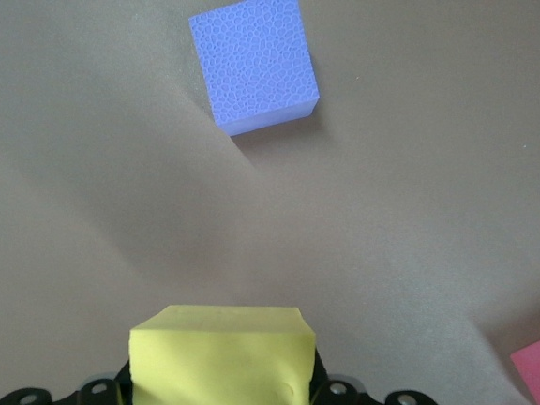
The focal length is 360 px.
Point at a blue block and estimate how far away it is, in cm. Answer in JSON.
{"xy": [249, 41], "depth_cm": 20.3}
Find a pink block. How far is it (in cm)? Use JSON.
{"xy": [531, 360], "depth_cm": 28.2}
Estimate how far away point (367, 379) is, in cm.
29.6
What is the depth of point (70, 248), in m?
0.290
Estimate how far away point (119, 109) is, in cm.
27.0
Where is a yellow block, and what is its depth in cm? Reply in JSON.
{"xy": [222, 374], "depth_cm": 11.8}
